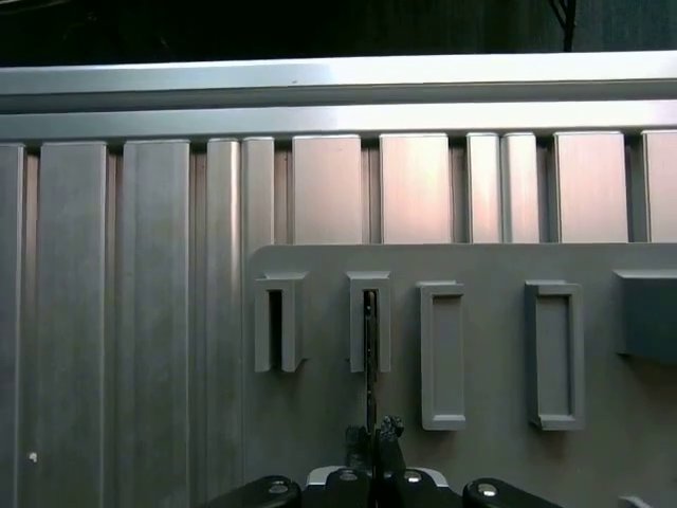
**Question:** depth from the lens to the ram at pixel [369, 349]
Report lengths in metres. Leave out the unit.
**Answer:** 0.164

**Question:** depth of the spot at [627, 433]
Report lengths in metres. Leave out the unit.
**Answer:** 0.178

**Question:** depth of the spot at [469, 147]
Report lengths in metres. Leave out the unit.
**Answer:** 0.191

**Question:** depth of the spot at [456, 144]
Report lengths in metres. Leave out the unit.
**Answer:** 0.194

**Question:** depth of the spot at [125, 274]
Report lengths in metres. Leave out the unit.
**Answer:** 0.192

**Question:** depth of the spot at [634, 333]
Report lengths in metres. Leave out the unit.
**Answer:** 0.172

